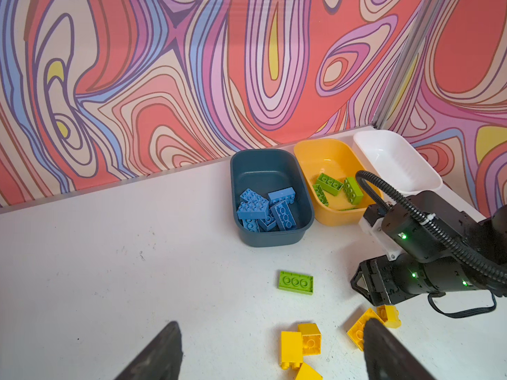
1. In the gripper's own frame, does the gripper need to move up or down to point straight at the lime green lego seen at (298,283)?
down
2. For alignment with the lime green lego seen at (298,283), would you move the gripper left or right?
right
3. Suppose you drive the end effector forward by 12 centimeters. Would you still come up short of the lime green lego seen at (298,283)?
yes
